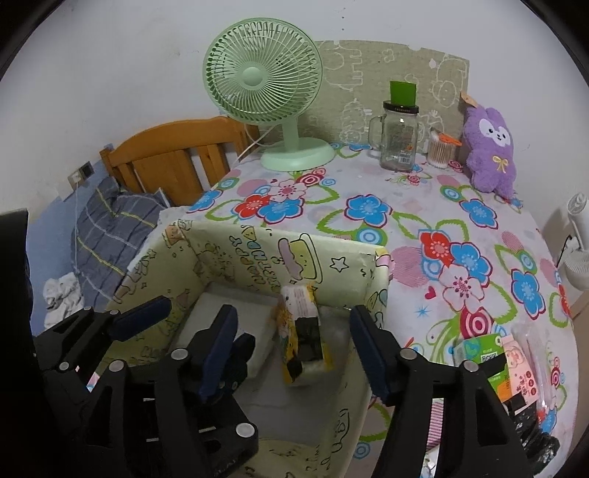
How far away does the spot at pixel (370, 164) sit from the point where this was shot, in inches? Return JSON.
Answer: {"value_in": 17.4}
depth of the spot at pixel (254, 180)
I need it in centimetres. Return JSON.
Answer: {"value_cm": 44.5}
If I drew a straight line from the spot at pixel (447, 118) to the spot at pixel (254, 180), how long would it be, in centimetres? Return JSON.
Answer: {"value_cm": 49.2}
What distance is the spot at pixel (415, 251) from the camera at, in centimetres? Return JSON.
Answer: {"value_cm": 26.2}
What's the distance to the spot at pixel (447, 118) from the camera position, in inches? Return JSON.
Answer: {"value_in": 15.1}
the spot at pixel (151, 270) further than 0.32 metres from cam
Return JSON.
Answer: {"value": false}
